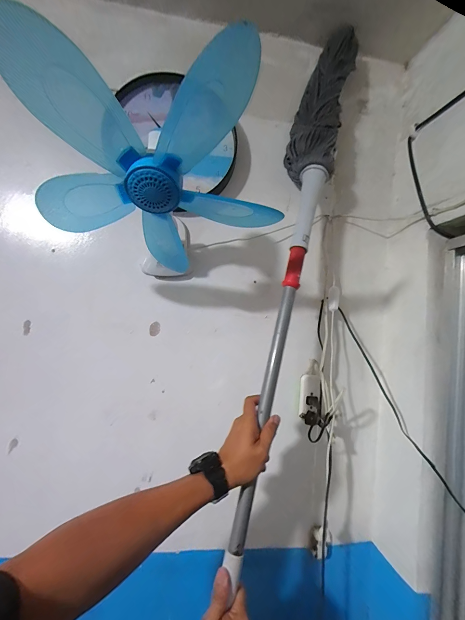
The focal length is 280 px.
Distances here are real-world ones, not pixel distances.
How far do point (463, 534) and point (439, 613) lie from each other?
0.511ft

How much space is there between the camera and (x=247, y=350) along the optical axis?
2.153 ft

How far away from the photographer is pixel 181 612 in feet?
2.025

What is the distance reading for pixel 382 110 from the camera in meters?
0.712

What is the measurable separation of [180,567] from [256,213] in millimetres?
756

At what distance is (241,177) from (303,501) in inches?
30.35

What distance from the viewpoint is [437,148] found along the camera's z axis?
0.596 m

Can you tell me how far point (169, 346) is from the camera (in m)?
0.630

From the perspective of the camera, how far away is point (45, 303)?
2.007 ft

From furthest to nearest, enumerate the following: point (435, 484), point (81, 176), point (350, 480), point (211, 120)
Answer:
point (350, 480) > point (435, 484) > point (81, 176) > point (211, 120)

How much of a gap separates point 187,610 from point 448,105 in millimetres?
1227

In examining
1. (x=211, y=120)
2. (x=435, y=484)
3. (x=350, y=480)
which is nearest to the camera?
(x=211, y=120)

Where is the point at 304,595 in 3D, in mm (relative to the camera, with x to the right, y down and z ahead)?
(169, 665, 647)

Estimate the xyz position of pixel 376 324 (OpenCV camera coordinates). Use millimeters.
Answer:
(360, 37, 695)

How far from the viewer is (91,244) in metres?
0.618

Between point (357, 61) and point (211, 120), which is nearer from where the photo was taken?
point (211, 120)

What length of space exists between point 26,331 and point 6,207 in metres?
0.263

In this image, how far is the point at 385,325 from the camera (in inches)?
26.78

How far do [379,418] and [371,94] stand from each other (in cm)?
81.8

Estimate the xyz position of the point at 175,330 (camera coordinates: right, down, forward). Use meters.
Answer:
(-0.130, 0.048, 0.635)

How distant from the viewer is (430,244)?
0.588 metres

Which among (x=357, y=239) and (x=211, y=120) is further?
(x=357, y=239)

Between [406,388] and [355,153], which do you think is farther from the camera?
[355,153]
